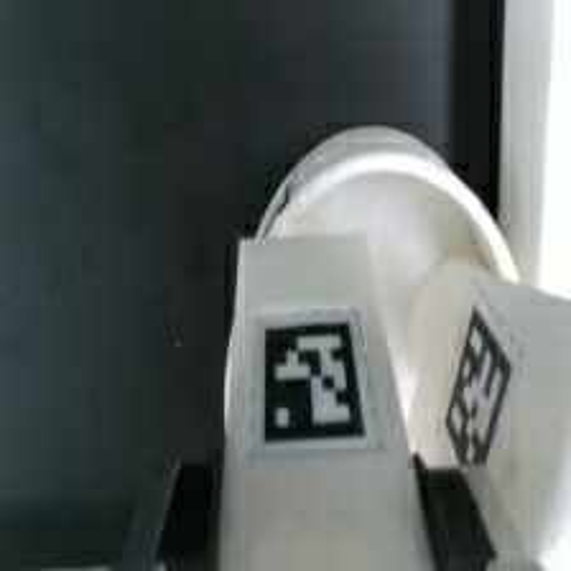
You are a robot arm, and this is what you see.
Input: So how far away from us is the point at (x=245, y=80) in this picture?
1. 5.7 inches
2. 1.9 inches
3. 3.3 inches
Output: 1
Input: Q: distance between the point at (x=319, y=103) and the point at (x=115, y=347)?
1. 8.1 inches
2. 3.9 inches
Output: 2
Input: For this image, determine the depth of the point at (x=161, y=166).
1. 3.3 inches
2. 6.0 inches
Output: 2
Input: Is it the case that the point at (x=39, y=513) is closer to the camera than the point at (x=319, y=103)?
1. Yes
2. No
Output: 2
Input: How far away does the point at (x=212, y=133) sit from the point where this was shot?
1. 5.9 inches
2. 10.6 inches
3. 3.2 inches
Output: 1
Input: Looking at this photo, what's the depth of the point at (x=115, y=347)?
1. 6.6 inches
2. 2.2 inches
3. 3.8 inches
Output: 1
Input: depth of the point at (x=437, y=256)
1. 11.1 inches
2. 3.0 inches
3. 1.5 inches
4. 5.7 inches
Output: 4
